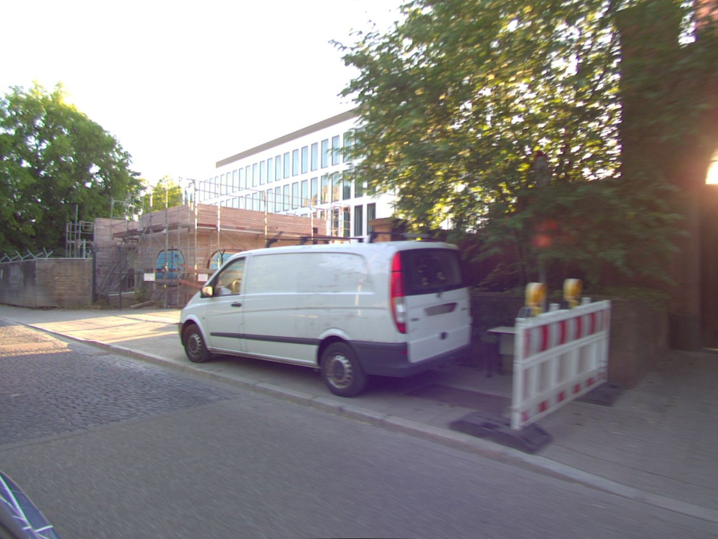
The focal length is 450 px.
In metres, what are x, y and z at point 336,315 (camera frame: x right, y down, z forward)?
(-0.27, 0.53, 5.38)

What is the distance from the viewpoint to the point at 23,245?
36.9m

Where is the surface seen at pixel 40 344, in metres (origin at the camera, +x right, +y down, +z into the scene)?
(-7.56, 1.74, 10.69)

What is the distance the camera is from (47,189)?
136ft

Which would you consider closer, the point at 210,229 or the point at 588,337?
the point at 588,337

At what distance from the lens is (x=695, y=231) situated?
515 cm

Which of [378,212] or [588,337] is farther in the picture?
[378,212]

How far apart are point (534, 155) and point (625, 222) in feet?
4.33

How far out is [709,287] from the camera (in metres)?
7.80

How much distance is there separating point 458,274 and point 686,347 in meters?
4.65

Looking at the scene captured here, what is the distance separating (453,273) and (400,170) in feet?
5.31

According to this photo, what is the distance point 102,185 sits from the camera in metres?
40.1

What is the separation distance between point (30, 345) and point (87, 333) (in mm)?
2078

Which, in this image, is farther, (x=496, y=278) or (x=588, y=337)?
(x=496, y=278)

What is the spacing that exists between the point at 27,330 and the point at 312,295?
1229cm

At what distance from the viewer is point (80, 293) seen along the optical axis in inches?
773

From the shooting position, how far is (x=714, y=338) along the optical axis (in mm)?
7760

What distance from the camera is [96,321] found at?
15489 millimetres

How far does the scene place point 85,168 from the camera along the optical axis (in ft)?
126

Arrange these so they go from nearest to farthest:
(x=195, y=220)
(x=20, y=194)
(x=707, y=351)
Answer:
(x=707, y=351) < (x=195, y=220) < (x=20, y=194)

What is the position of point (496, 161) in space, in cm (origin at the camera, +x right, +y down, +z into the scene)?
(178, -135, 577)

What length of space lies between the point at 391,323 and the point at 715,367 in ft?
16.9

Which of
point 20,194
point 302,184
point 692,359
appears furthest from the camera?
point 302,184
